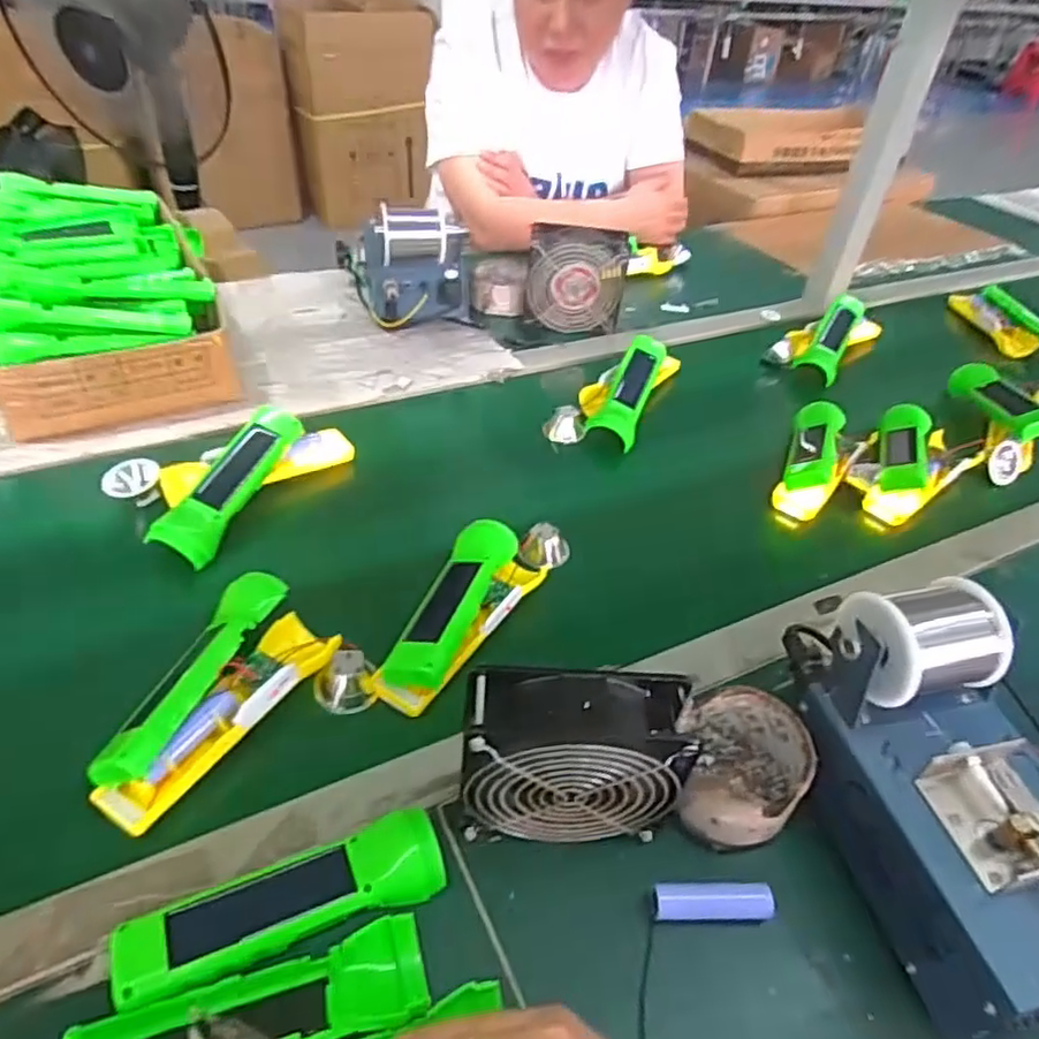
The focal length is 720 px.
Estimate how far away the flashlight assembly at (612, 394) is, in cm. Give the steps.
Edge pixels: (553, 444), (663, 345)
Real size ≈ 16.1 cm
Size in pixels = √((663 - 553)² + (444 - 345)²) = 148 px
Depth = focal length × real size / size in pixels = 720 × 16.1 / 148 = 78.3 cm
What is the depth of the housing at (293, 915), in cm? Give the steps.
Edge pixels: (110, 972), (439, 845)
Real size ≈ 18.4 cm
Size in pixels = √((439 - 110)² + (972 - 845)²) = 353 px
Depth = focal length × real size / size in pixels = 720 × 18.4 / 353 = 37.5 cm
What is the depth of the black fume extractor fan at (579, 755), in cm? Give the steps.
Edge pixels: (462, 755), (698, 755)
Real size ≈ 13.0 cm
Size in pixels = 698 - 462 = 236 px
Depth = focal length × real size / size in pixels = 720 × 13.0 / 236 = 39.7 cm
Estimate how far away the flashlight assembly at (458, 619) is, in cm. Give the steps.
Edge pixels: (545, 523), (377, 699)
Real size ≈ 18.2 cm
Size in pixels = √((545 - 377)² + (699 - 523)²) = 243 px
Depth = focal length × real size / size in pixels = 720 × 18.2 / 243 = 53.9 cm
